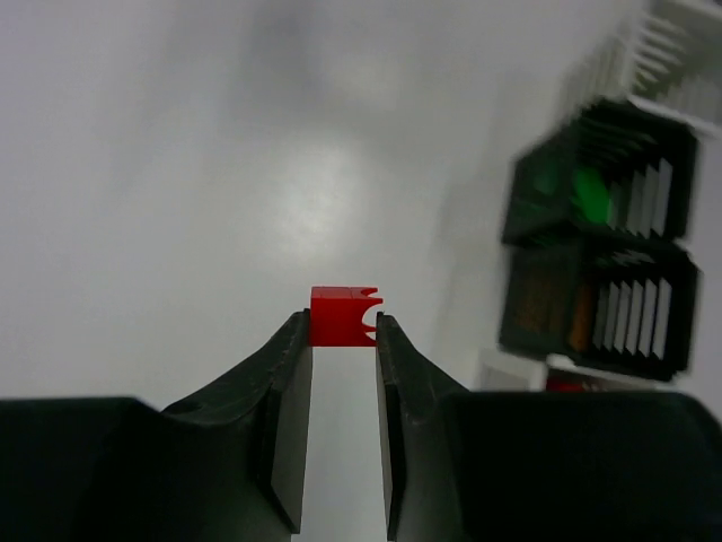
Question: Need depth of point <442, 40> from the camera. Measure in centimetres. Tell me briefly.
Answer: Looks like 38.3 cm.

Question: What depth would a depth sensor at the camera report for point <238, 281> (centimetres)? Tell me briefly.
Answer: 34.6 cm from the camera.

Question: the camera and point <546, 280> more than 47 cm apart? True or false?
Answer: false

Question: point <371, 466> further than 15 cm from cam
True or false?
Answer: true

